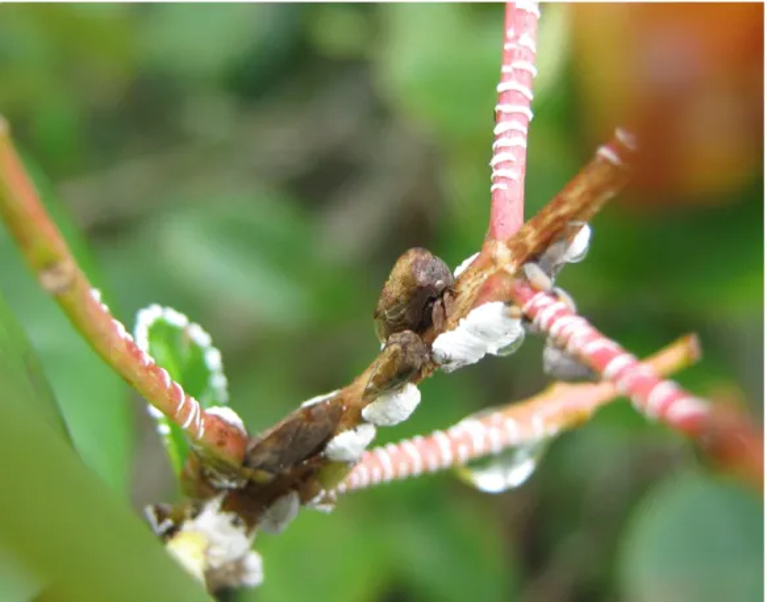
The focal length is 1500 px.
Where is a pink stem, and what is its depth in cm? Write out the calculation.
Location: (650, 385)
Edges: (511, 291), (763, 467)
Span in the image = √((763 − 511)² + (467 − 291)²) = 307 px
Actual span ≈ 2.0 cm
Distance from the camera = focal length × actual span / span in the image = 1500 × 2.0 / 307 = 9.8 cm
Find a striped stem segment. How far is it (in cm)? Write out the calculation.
Location: (503, 426)
Edges: (337, 489), (697, 355)
Span in the image = √((697 − 337)² + (489 − 355)²) = 384 px
Actual span ≈ 3.5 cm
Distance from the camera = focal length × actual span / span in the image = 1500 × 3.5 / 384 = 13.7 cm
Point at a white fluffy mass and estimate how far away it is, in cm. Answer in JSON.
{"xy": [478, 337], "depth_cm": 11.1}
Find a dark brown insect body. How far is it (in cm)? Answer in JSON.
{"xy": [294, 438], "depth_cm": 12.1}
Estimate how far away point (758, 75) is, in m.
0.167
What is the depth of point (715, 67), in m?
0.168
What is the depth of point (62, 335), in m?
0.168
